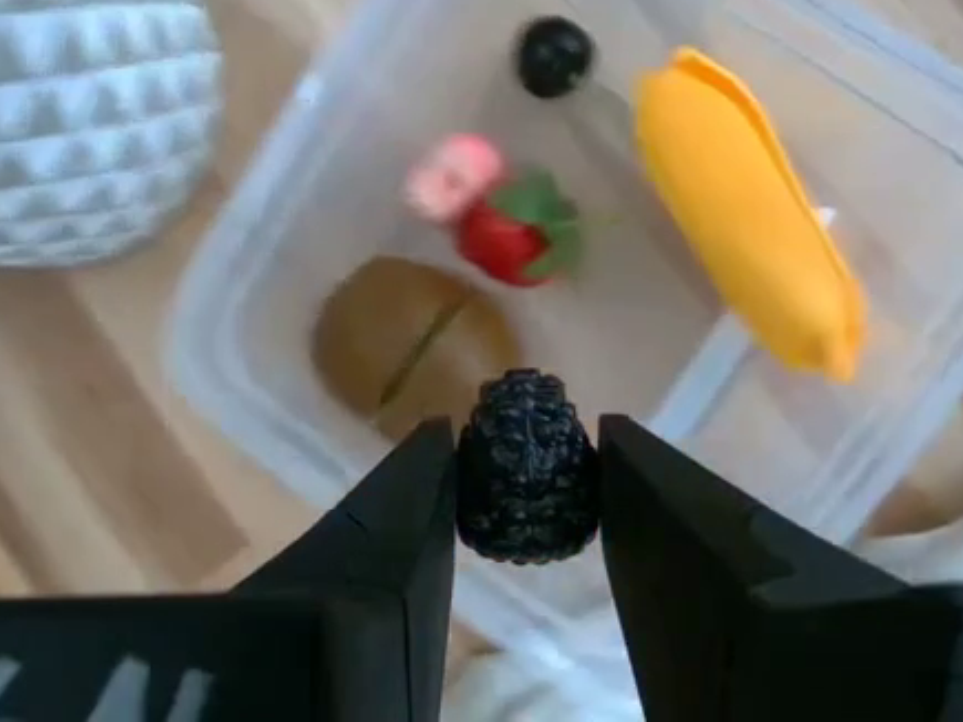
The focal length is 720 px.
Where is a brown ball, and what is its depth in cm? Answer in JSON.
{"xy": [406, 346], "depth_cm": 20.0}
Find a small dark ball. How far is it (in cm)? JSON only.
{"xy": [552, 54], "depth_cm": 21.4}
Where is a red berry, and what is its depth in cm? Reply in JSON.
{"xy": [505, 240], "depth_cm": 20.9}
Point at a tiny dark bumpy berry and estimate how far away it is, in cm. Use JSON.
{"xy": [523, 463], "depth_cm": 9.6}
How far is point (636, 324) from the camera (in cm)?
23.4
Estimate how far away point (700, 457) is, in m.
0.233
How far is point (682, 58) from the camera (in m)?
0.192
